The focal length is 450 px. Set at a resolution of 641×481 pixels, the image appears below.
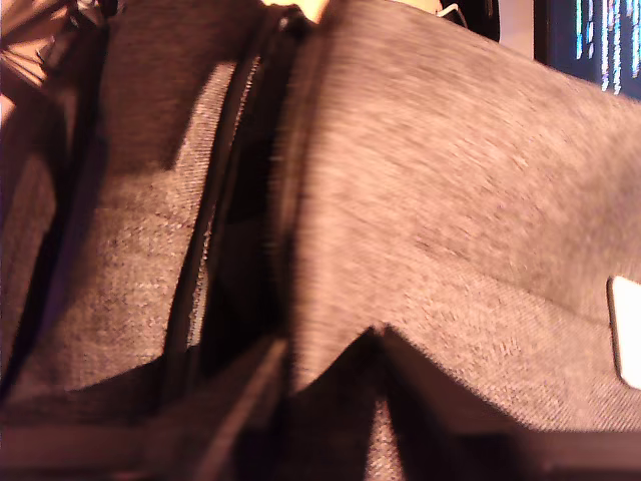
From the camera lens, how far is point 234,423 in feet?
0.264

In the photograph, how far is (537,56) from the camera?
0.552 metres

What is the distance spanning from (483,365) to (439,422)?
0.064 meters

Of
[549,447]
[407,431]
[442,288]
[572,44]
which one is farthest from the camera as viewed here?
[572,44]

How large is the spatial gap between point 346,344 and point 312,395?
0.016m

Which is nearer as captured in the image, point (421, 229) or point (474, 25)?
point (421, 229)

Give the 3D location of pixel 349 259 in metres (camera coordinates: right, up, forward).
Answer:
(0.006, -0.004, 0.124)

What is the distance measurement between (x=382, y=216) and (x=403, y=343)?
0.039m

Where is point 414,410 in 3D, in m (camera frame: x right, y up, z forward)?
(0.018, -0.035, 0.094)

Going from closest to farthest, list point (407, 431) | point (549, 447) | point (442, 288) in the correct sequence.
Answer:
point (549, 447) < point (407, 431) < point (442, 288)

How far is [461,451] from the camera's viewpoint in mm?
72

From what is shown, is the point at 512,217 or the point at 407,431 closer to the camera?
the point at 407,431

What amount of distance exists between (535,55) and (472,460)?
59.7cm

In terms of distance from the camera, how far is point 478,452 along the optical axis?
0.217ft

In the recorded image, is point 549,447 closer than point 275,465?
Yes

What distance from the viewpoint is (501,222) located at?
6.56 inches

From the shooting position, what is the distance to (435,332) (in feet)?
0.443

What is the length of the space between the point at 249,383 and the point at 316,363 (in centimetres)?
1.8

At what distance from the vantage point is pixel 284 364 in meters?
0.108

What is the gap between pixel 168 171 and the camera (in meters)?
0.129

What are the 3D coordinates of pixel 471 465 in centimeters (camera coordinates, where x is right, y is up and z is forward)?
(2.2, -3.3, 6.9)

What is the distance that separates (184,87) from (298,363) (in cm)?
8.9

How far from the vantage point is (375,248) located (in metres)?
0.132
